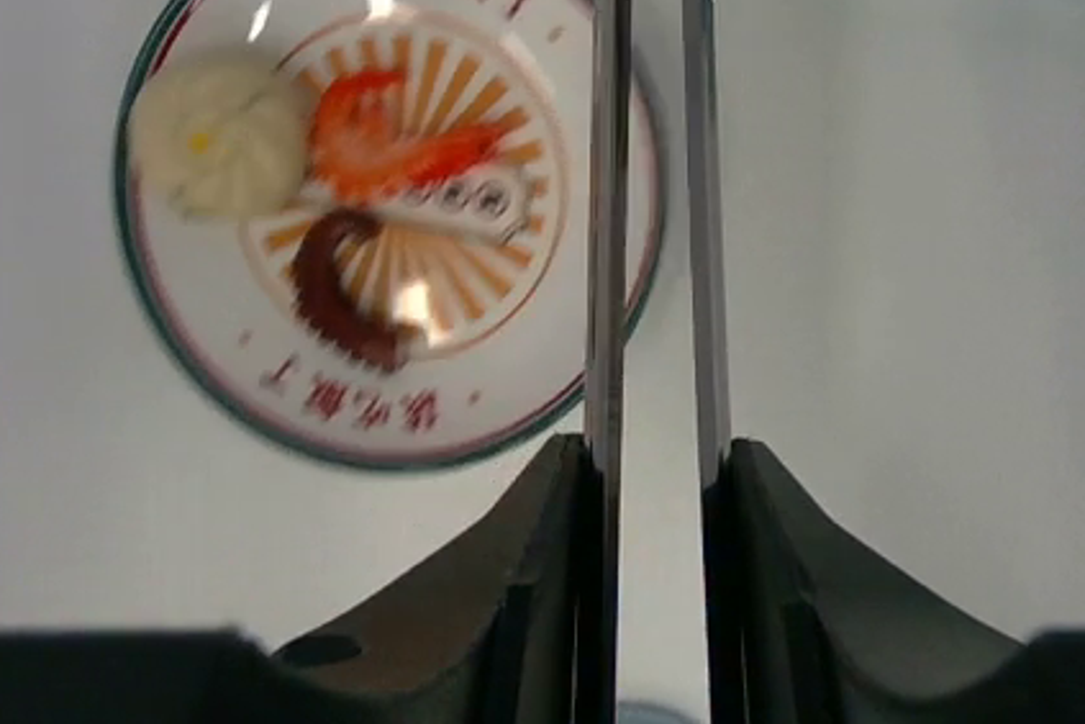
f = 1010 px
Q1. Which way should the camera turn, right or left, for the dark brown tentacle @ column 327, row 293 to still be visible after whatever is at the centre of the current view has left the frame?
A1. left

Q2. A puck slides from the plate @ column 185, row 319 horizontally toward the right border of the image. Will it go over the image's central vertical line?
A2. yes

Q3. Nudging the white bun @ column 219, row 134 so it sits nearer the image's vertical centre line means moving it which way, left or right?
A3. right

